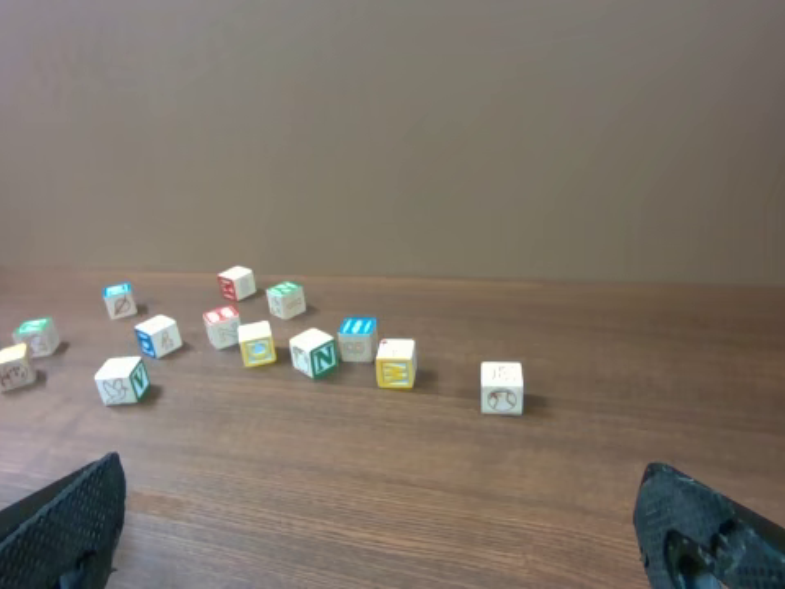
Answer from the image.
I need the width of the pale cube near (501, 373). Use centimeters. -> 3.0 centimeters.
